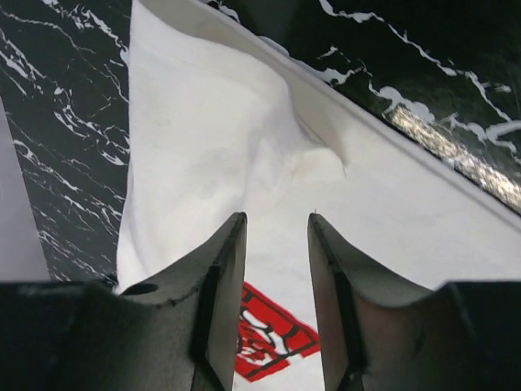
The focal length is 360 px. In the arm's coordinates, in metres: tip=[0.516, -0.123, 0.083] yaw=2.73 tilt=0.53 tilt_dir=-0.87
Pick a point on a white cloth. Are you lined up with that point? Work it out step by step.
White cloth: pixel (220, 147)
Going straight down, the gripper lands at: (329, 150)
Gap right in the picture ≈ -0.077 m
Gap up in the picture ≈ -0.023 m
Picture right, in the arm's axes = (cos(yaw), sin(yaw)) = (cos(2.73), sin(2.73)) = (-0.916, 0.400)
Picture up, in the arm's axes = (-sin(yaw), cos(yaw)) = (-0.400, -0.916)
Move = gap right × picture right + gap up × picture up = -0.077 × (-0.916, 0.400) + (-0.023) × (-0.400, -0.916) = (0.080, -0.010) m
Target = tip + move = (0.516, -0.123) + (0.080, -0.010) = (0.596, -0.133) m
Distance to move = √(0.080² + (-0.010)²) = 0.081 m
Lined up (within 0.02 m)? 0.081 ≥ 0.02, so no
